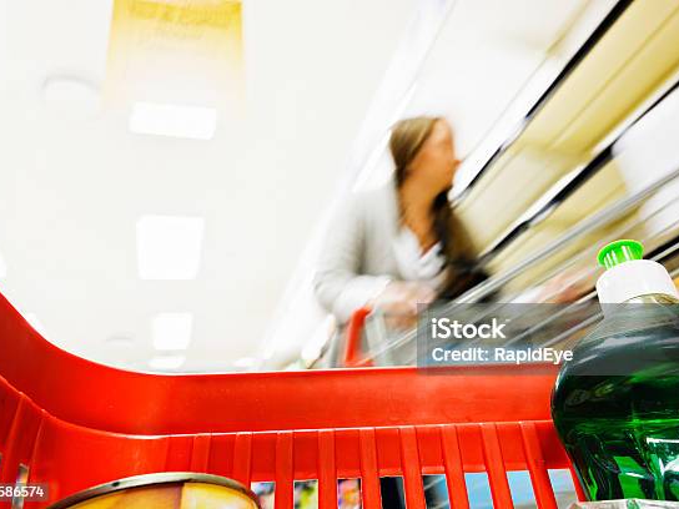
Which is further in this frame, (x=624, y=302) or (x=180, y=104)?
(x=180, y=104)

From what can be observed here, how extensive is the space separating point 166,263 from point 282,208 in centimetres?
127

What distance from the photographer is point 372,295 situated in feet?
5.25

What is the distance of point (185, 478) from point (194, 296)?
469cm

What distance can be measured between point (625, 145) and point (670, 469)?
0.69 metres

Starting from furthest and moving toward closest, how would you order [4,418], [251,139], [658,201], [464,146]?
[251,139], [464,146], [658,201], [4,418]

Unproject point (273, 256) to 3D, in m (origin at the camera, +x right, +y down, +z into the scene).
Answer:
(-0.51, 0.01, 4.24)

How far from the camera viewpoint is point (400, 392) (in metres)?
0.75

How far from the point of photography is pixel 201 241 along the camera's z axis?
401 cm

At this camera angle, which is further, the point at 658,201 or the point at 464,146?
the point at 464,146

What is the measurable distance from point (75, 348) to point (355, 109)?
14.7 feet

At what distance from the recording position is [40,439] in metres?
0.61

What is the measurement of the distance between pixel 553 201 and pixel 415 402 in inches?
25.6

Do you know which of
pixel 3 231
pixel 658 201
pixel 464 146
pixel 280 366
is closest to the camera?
pixel 658 201

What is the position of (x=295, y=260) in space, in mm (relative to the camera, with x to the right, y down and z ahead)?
(-350, 44, 4319)

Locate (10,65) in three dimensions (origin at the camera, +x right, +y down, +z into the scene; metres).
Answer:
(-1.60, -0.92, 2.68)

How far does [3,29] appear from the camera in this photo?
2474 millimetres

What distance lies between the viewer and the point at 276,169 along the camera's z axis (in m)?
3.33

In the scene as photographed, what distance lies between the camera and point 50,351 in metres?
0.64

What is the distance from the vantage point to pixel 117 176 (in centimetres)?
338

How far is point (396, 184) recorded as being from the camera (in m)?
1.90

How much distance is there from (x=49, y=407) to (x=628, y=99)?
47.7 inches
